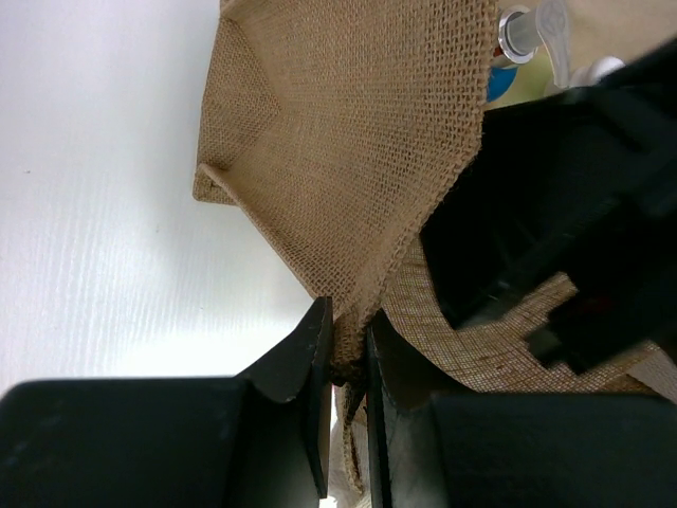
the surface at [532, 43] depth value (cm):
20
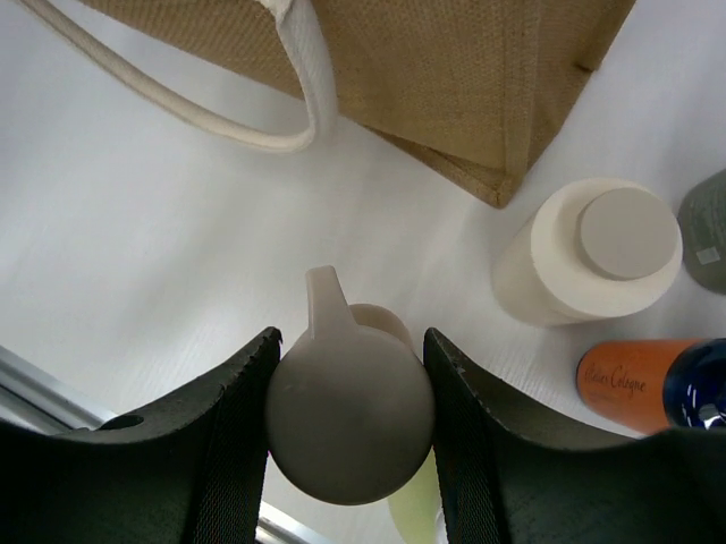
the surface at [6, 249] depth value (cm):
41
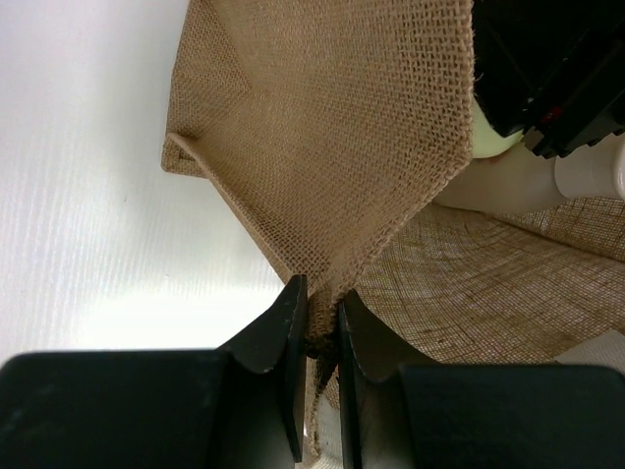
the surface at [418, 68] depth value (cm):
12
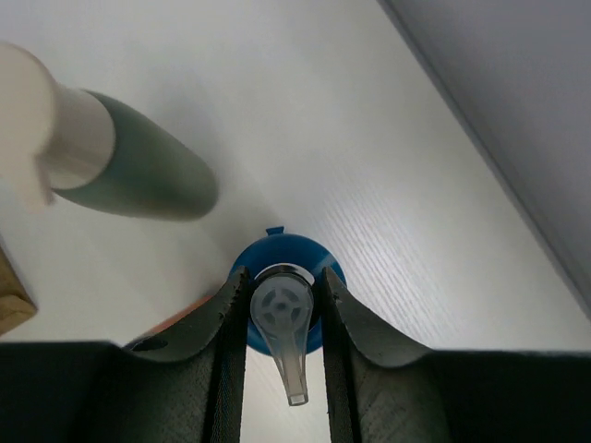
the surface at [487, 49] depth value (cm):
27
